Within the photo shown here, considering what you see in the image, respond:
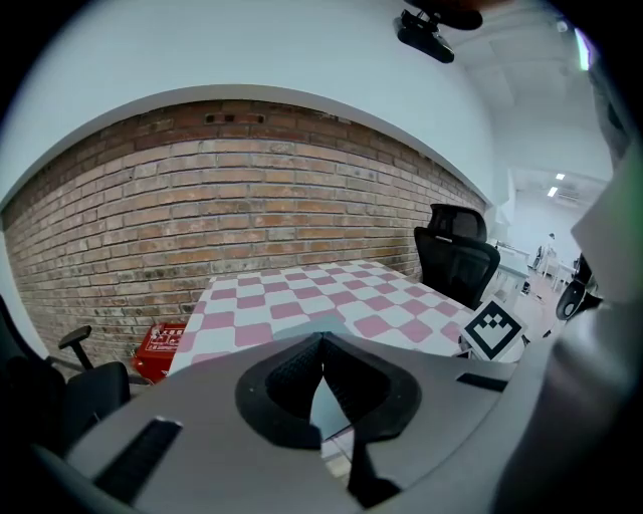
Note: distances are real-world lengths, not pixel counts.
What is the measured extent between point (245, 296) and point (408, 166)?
1.08 m

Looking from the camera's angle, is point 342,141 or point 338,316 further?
point 342,141

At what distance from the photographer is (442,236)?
2.072ft

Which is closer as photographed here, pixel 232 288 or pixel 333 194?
pixel 232 288

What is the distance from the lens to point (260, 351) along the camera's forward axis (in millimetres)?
79

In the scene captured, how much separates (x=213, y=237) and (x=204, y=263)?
0.11m

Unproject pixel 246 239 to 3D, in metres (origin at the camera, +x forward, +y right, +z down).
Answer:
(0.561, -0.292, -0.071)

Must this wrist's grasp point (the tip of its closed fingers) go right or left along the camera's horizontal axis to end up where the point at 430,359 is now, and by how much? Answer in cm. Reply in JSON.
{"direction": "right", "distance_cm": 4.9}

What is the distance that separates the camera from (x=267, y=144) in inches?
19.07

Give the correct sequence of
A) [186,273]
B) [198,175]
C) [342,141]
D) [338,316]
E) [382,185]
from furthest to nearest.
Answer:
[382,185], [342,141], [186,273], [198,175], [338,316]

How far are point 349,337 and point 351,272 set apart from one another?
56.6cm

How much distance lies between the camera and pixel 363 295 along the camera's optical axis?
0.47 m

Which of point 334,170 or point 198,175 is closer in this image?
point 198,175

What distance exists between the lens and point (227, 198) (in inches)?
19.28

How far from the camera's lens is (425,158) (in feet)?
2.67

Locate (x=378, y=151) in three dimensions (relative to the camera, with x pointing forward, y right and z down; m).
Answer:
(0.668, 0.298, -0.555)

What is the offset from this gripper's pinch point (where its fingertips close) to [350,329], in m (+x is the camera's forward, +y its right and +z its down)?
(0.217, 0.059, 0.113)

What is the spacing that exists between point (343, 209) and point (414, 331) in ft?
1.86

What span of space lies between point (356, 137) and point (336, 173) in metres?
0.22

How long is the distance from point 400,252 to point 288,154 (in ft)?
2.82

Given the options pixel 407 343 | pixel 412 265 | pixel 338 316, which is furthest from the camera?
pixel 412 265

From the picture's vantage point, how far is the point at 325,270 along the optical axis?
2.170 ft

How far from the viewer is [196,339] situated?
0.829 feet

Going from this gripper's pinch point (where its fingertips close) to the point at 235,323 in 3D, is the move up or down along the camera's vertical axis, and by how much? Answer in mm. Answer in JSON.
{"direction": "down", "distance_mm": 107}

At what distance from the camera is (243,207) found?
0.52 m

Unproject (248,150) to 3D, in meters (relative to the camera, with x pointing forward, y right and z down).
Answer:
(0.465, -0.269, -0.401)

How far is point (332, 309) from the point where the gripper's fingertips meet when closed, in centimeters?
30.6
